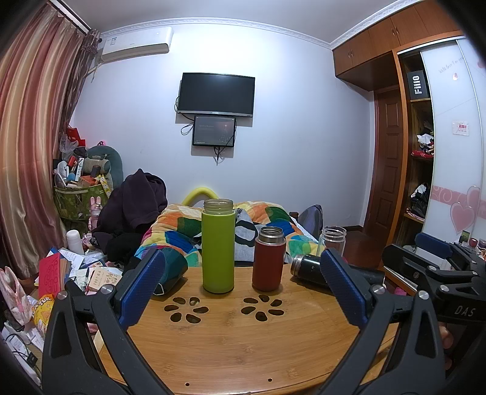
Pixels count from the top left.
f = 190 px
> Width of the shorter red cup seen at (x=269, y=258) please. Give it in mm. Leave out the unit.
60
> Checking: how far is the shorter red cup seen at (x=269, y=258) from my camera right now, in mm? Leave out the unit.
333
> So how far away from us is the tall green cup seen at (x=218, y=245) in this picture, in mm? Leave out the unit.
319
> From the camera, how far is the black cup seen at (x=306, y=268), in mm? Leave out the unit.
358
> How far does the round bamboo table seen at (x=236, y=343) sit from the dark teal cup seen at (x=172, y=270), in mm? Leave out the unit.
183
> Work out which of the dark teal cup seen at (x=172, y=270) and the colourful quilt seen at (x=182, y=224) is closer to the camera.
dark teal cup
